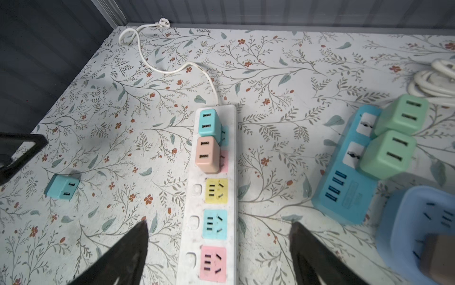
- Turn the image upside down: which of the white power strip at (232,197) or the pink-beige plug at (207,153) would now appear higher?
= the white power strip
- Where, left or right, would the loose teal plug at (63,190) be in a top-bottom flipped copy of the picture?
= left
- Turn the picture a full 360 degrees. Is the loose teal plug at (63,190) now to the right or left of the white power strip at (232,197)?
= left
- Coming at the blue socket block at (350,172) from the side nearest the gripper: is that from the left or right in the image?
= left
- Cutting the print down the middle and keeping only the left piece, would you still have most of the blue socket block at (350,172)?
= no
